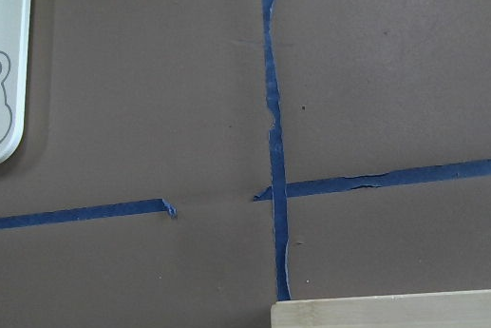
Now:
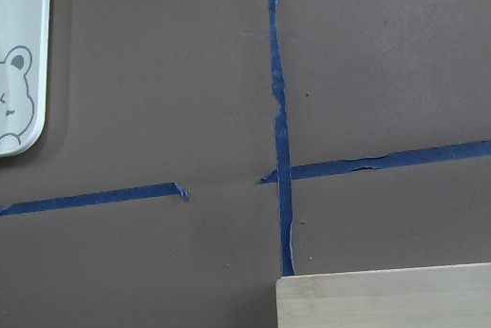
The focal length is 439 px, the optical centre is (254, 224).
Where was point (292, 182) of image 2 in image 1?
[288, 199]
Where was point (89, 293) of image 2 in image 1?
[69, 316]
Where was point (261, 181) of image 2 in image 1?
[255, 198]
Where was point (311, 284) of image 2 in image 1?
[308, 310]
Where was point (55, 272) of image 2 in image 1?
[32, 293]
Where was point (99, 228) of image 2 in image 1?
[80, 246]
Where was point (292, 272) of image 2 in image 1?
[287, 296]
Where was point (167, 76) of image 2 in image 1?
[155, 86]
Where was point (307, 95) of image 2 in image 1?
[303, 108]
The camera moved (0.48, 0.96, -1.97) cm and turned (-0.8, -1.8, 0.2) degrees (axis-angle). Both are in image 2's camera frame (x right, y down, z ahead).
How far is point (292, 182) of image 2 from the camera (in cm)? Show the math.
Same point in image 1: (288, 199)
Lens distortion: small
Corrected for the turn = (288, 199) rotated by (0.8, 1.8, -0.2) degrees = (302, 193)
Disparity in y = 193 - 182 = 11 px
Pixels from centre = 193 - 224 = -31 px
Depth = (focal length × move down - pixels from centre × move ahead) / disparity = (439 × 0.96 - (-31) × (-1.97)) / 11 = (421.44 - 61.07) / 11 = 360.37 / 11 = 32.8 cm
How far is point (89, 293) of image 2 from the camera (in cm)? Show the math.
Same point in image 1: (69, 316)
Lens distortion: small
Corrected for the turn = (69, 316) rotated by (0.8, 1.8, -0.2) degrees = (86, 309)
Disparity in y = 309 - 293 = 16 px
Pixels from centre = 309 - 224 = 85 px
Depth = (focal length × move down - pixels from centre × move ahead) / disparity = (439 × 0.96 - 85 × (-1.97)) / 16 = (421.44 - (-167.45)) / 16 = 588.89 / 16 = 36.8 cm
